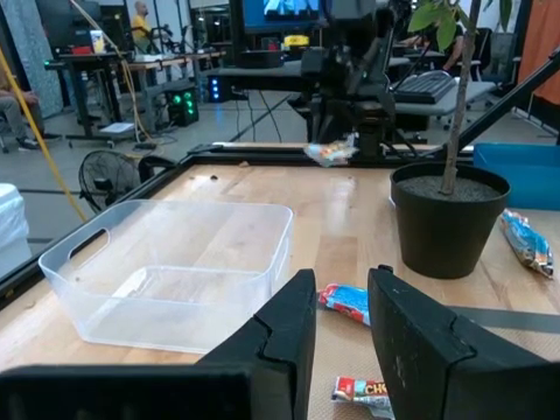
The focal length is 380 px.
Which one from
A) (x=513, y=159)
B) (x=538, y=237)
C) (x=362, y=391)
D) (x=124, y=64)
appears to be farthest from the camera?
(x=124, y=64)

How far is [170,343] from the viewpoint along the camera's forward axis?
332mm

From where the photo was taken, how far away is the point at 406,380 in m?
0.076

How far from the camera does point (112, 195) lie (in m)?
2.038

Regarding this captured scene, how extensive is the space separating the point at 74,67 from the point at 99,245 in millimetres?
3538

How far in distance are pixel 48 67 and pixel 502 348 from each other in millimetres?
4274

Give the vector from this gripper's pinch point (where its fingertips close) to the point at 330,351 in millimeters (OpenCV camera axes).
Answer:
(27, 103, 215)

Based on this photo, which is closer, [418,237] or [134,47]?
[418,237]

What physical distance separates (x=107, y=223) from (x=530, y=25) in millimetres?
4500

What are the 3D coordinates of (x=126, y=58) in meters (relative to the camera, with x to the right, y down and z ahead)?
(-1.298, -1.284, 3.292)

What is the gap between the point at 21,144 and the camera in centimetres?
359.4

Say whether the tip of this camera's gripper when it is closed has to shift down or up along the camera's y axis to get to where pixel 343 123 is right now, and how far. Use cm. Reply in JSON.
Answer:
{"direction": "up", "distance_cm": 15.6}

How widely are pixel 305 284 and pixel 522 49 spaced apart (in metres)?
4.764

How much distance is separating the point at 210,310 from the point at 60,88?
15.120 feet

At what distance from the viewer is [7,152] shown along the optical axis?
3653mm

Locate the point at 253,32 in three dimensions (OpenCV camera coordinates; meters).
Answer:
(-0.085, -0.588, 1.257)

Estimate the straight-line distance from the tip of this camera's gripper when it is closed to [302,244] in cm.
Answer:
38.0

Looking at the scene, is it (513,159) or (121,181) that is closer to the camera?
(513,159)

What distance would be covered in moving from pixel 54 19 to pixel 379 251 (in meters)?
4.038

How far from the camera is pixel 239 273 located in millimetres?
435

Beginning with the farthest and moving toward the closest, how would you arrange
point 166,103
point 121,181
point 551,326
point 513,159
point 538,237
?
point 166,103
point 121,181
point 513,159
point 538,237
point 551,326

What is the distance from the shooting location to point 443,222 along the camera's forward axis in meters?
0.356

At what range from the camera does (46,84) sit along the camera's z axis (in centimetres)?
398.0

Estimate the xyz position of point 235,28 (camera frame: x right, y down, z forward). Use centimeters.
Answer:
(-14.5, -59.5, 125.2)

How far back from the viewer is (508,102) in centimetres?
64.8

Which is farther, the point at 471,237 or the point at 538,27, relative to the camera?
the point at 538,27

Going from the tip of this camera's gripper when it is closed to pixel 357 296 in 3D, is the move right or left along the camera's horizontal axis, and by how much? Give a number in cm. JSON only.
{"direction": "right", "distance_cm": 5.8}
